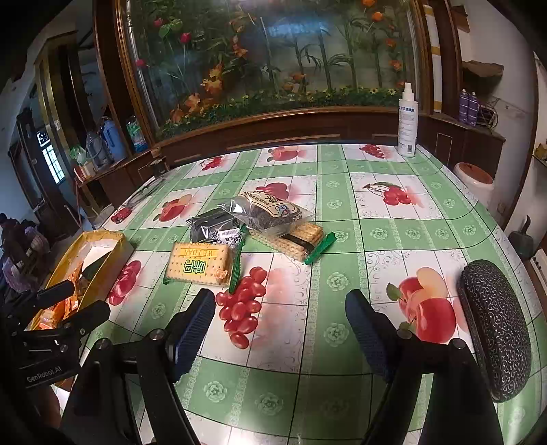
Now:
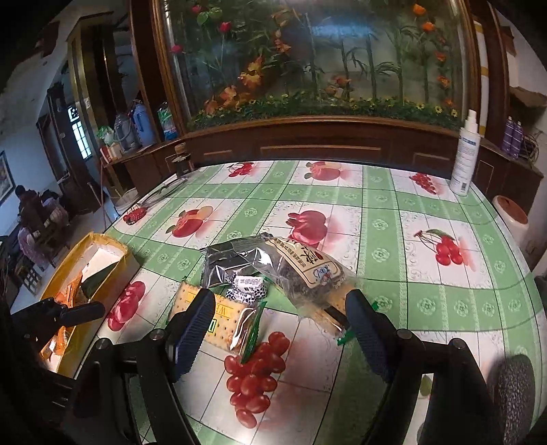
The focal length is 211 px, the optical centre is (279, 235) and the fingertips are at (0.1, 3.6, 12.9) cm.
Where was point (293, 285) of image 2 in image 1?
[262, 223]
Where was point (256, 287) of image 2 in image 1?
[234, 235]
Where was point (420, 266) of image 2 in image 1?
[370, 207]
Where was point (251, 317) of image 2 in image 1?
[233, 256]
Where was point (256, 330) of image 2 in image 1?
[238, 264]
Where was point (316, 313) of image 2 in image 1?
[283, 244]
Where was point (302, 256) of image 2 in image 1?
[265, 198]
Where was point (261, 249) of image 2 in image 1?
[234, 200]
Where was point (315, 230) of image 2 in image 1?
[278, 195]
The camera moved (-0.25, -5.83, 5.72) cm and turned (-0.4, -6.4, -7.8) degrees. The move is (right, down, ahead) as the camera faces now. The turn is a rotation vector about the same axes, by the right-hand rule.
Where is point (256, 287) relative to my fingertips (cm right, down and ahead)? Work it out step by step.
Same point in image 1: (234, 235)
Lens distortion: small
Without the rotation = (234, 235) rotated by (0.4, 6.4, 7.8) degrees = (259, 229)
Disparity in y = 229 - 287 = -58 px
Pixels from centre = 229 - 235 = -6 px
Depth = (focal length * move down - pixels from centre * move ahead) / disparity = (211 * (-5.83) - (-6) * 5.72) / (-58) = (-1230.13 - (-34.32)) / (-58) = -1195.81 / (-58) = 20.6 cm
Right of the camera = (x - centre x) * depth / focal length = (256 - 279) * 20.6 / 211 = -2.2 cm
Down from the camera = (y - centre y) * depth / focal length = (287 - 235) * 20.6 / 211 = 5.1 cm
Offset = (right, down, depth) - fingertips = (-2.2, 5.1, 20.6) - (0.1, 3.6, 12.9) = (-2.3, 1.5, 7.7) cm
If I closed now, would that point be between the fingertips? no
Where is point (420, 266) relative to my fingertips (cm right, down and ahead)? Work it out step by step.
Same point in image 1: (370, 207)
Lens distortion: too large to triangulate
Depth by eye ≈ 20.8 cm
Right of the camera ≈ 16.8 cm
Down from the camera ≈ 3.6 cm
Offset = (right, down, depth) - fingertips = (16.8, 3.6, 20.8) - (0.1, 3.6, 12.9) = (16.7, 0.0, 7.9) cm
If I closed now, would that point be between the fingertips? no
